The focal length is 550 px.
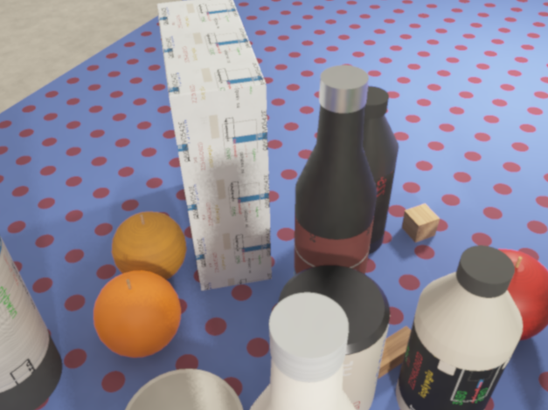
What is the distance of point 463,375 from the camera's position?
354 mm

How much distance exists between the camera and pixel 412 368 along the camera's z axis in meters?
0.389

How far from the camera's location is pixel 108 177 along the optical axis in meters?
0.642

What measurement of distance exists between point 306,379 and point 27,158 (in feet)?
1.891

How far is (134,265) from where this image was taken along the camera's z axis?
48.3 cm

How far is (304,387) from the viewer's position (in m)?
0.216

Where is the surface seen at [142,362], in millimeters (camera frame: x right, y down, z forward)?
(-112, 133, 460)

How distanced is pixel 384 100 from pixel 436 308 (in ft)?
0.590

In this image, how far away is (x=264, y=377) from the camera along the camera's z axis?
0.450 metres

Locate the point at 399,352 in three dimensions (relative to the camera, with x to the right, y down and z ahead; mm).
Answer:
(100, 118, 447)

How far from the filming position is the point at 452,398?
1.227 ft

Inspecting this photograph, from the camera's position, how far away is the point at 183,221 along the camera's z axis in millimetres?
586

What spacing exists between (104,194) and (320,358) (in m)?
0.474

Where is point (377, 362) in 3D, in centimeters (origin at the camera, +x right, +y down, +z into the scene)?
(6.9, 10.6, 37.5)

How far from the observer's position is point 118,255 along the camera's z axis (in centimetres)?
48.8
